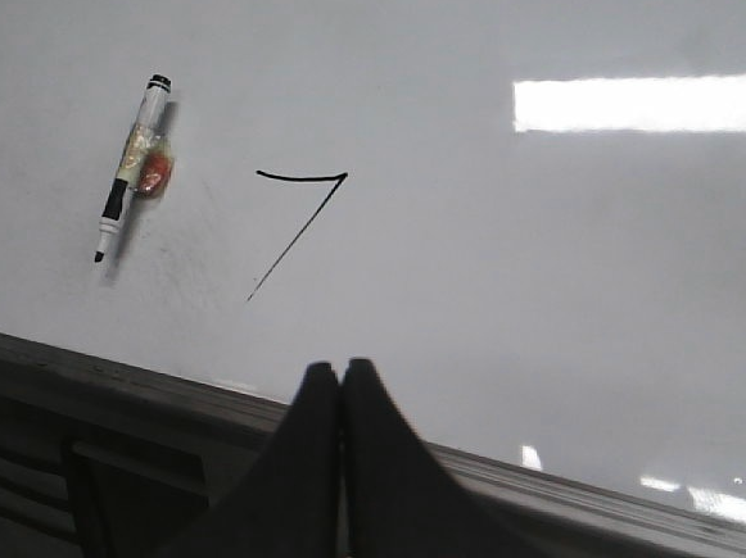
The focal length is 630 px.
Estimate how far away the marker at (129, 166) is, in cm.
44.0
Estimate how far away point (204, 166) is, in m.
0.437
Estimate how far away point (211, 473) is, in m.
0.462
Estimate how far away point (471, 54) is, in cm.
38.2
